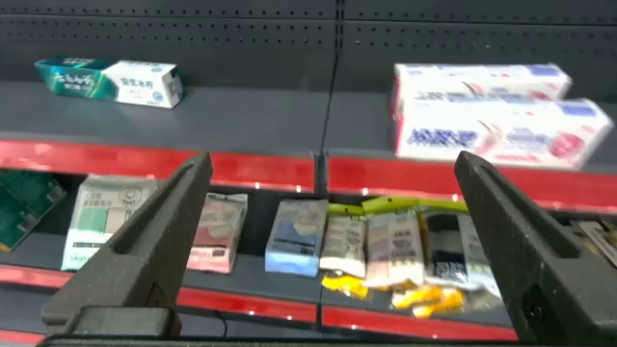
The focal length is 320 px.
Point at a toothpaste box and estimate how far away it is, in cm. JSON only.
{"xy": [125, 81], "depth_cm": 45.8}
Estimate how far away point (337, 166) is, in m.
0.372
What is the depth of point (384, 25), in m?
0.565
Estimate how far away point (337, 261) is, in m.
0.703
